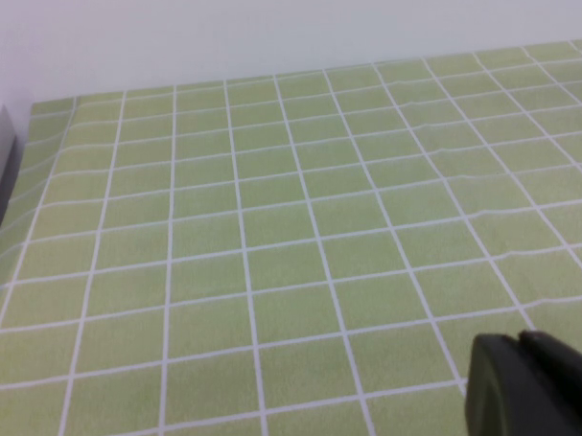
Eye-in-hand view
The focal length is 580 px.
The camera sees the point at (295, 48) at a depth of 0.571 meters.
The distance from the point at (452, 237) to the point at (244, 395) is 0.170 meters.
The actual distance between the point at (180, 427) and the point at (295, 48) is close to 0.399 meters.
In the real scene, the point at (435, 175) and the point at (364, 375) are separated by 0.187 meters, point to point.
With the point at (364, 375) set to zero depth, the point at (86, 212) sits at 0.130 meters.
Measured from the camera, the point at (180, 427) is 0.279 meters away.
Relative to the camera, the point at (452, 237) sits at a depth of 0.375 meters.
Weighing the point at (244, 395) against the point at (435, 175) for camera distance, the nearer is the point at (244, 395).
